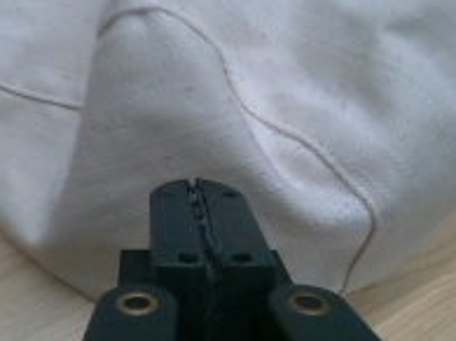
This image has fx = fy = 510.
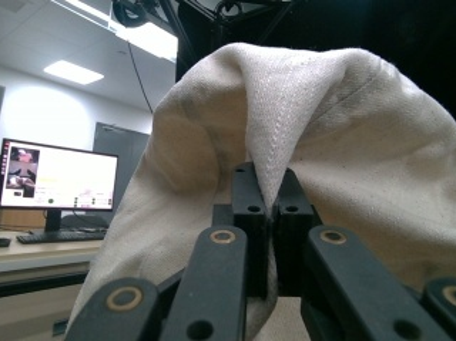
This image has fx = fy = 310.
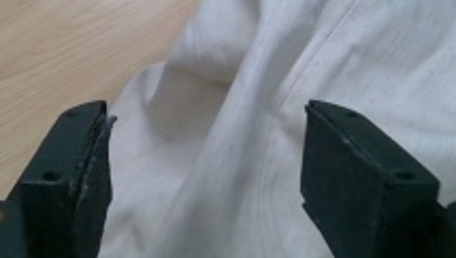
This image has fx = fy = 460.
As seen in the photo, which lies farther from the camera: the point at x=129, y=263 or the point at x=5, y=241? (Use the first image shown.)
the point at x=5, y=241
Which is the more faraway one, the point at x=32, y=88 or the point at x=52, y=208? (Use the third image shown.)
the point at x=32, y=88
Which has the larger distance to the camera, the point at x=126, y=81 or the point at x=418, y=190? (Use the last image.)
the point at x=126, y=81
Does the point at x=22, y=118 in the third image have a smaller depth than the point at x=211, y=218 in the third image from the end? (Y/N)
N
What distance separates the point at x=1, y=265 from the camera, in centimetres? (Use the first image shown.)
14.7 cm
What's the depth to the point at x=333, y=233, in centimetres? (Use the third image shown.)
9.3 cm
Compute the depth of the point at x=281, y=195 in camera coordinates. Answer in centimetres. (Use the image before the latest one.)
9.0 cm
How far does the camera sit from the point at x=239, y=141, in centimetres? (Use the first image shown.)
10.9 cm
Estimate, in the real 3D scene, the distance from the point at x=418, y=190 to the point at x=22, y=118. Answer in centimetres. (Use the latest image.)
24.6 cm
